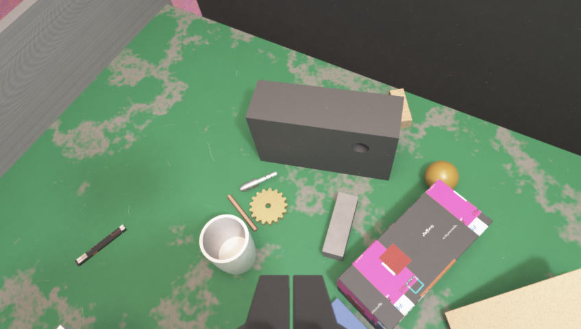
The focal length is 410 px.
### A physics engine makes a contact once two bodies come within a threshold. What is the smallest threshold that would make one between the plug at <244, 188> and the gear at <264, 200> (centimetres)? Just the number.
0.9

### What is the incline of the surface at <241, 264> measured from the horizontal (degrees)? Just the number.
88

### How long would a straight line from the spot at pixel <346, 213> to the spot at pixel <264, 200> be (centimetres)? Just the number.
11.5

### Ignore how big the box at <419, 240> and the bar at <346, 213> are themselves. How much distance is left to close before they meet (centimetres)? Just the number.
2.0

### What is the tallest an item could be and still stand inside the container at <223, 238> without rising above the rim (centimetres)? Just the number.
6.4

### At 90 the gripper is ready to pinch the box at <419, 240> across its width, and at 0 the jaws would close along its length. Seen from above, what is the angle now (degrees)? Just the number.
42

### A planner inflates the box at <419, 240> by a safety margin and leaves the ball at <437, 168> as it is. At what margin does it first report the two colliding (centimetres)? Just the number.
0.6

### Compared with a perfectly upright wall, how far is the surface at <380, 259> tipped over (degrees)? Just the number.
90

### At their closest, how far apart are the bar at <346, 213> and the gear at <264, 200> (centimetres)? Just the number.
6.3

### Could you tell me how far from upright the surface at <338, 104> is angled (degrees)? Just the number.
90

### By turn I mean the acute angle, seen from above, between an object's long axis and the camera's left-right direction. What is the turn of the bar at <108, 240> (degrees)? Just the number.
41

